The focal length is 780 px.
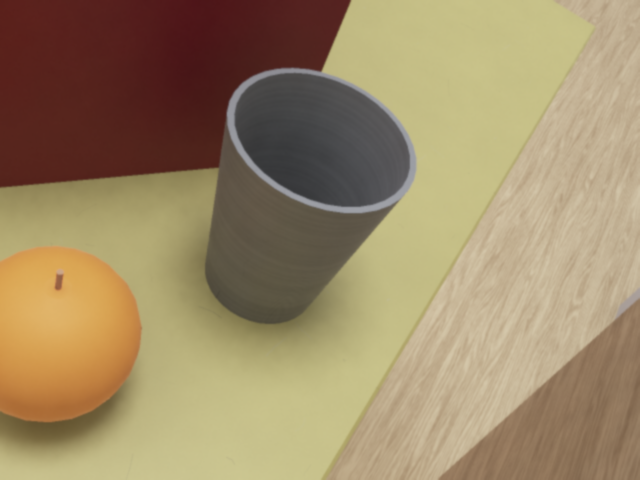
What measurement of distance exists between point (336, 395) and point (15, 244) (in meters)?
0.169

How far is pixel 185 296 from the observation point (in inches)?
15.06

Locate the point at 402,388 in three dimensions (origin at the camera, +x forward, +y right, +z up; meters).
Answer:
(1.329, 0.141, -0.254)

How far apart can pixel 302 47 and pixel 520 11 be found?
1.159ft

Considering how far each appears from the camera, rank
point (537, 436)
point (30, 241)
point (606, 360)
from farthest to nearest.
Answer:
point (537, 436) > point (606, 360) > point (30, 241)

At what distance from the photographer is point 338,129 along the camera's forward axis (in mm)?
372

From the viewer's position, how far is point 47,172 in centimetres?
39.1

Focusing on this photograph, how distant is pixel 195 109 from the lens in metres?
0.398

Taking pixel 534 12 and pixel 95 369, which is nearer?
pixel 95 369

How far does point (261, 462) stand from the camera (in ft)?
1.121

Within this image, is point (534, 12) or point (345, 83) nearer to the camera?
point (345, 83)

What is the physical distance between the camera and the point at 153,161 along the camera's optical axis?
417 mm

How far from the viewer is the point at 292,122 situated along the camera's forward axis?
1.218 feet

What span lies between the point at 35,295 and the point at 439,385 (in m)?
1.142

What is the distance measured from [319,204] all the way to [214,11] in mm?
112

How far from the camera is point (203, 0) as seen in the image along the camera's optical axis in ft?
1.128

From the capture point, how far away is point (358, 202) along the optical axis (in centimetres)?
37.7

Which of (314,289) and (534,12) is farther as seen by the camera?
(534,12)

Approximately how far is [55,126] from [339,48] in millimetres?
247

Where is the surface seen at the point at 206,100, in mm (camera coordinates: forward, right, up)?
(396, -58, 71)

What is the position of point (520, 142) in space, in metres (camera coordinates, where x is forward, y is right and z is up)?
(0.555, 0.143, 0.070)

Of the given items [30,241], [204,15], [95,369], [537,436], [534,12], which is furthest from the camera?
[537,436]

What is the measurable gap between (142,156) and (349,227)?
0.146 metres
